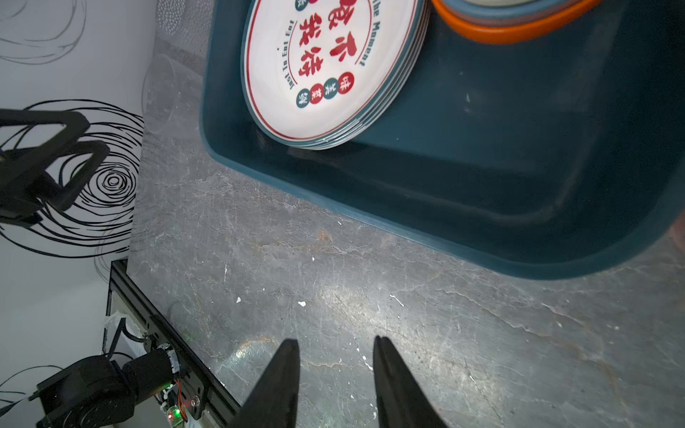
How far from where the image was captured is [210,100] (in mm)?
263

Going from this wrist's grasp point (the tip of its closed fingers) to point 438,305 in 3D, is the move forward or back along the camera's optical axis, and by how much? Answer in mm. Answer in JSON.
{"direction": "forward", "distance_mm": 115}

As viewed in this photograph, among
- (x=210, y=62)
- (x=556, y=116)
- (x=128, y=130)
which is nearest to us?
(x=556, y=116)

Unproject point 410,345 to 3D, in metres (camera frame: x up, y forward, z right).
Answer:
(-0.116, 0.222, 0.070)

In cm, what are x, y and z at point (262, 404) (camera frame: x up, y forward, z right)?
(-4.6, 6.1, -1.8)

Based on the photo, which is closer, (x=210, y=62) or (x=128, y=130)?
(x=210, y=62)

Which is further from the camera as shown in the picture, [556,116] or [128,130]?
[128,130]

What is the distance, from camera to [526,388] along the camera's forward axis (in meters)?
0.178

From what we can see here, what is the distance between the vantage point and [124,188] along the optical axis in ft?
1.817

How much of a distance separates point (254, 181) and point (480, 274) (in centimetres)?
27.7

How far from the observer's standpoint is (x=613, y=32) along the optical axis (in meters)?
0.150

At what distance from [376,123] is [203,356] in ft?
1.392

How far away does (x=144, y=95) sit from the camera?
528mm

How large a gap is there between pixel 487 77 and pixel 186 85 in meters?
0.446

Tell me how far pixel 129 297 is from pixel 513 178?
2.344 feet

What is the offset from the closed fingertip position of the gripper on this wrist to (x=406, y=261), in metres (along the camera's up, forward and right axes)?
(0.007, 0.128, 0.067)

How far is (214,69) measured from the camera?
0.260 meters

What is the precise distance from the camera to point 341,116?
0.207m

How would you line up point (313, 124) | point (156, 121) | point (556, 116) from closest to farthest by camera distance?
point (556, 116) → point (313, 124) → point (156, 121)

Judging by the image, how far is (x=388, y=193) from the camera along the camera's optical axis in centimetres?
22.3

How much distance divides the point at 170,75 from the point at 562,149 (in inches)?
22.19

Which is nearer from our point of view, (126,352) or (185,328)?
(185,328)

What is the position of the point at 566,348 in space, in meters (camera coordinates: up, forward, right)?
(-0.089, 0.167, 0.163)

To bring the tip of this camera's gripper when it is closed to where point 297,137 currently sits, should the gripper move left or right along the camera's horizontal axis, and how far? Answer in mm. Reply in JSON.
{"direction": "left", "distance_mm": 34}

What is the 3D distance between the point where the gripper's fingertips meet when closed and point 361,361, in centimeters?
18.1

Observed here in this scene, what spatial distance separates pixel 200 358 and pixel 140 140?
47.1 cm

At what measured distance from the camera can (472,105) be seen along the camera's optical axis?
0.190 m
